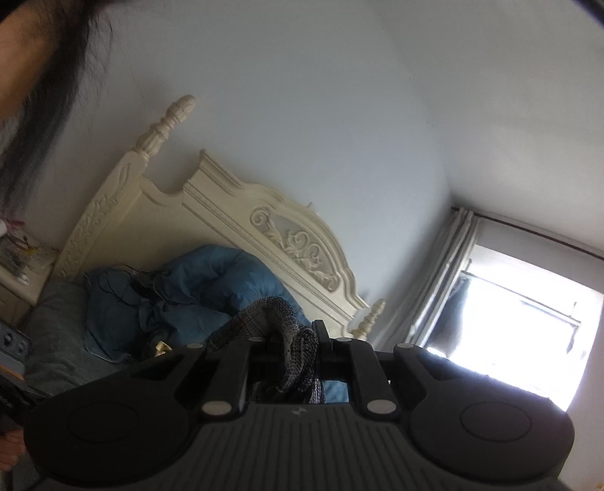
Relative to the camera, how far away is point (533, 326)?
78.93 inches

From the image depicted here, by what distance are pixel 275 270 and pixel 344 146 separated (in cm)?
80.0

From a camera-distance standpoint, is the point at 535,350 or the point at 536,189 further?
the point at 535,350

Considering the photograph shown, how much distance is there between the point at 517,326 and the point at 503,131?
184.4cm

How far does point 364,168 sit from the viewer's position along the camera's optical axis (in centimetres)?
166.6

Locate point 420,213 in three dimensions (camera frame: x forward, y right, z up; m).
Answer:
(2.223, 1.016, 0.387)

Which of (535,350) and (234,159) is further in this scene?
(535,350)

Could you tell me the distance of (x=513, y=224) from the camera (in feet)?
6.893

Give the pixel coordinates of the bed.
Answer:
(56, 351)

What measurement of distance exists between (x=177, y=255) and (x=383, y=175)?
1.396 metres

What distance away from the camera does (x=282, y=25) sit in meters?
1.044

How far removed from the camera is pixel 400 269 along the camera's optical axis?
2235 millimetres

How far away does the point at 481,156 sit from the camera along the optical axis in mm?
1814

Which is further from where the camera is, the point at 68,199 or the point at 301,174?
the point at 301,174

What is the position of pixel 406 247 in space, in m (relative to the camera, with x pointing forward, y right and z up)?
(2.213, 0.869, 0.097)

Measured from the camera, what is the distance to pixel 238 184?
1.116 metres

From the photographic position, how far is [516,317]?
216.2cm

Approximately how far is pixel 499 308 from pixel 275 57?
9.344 ft
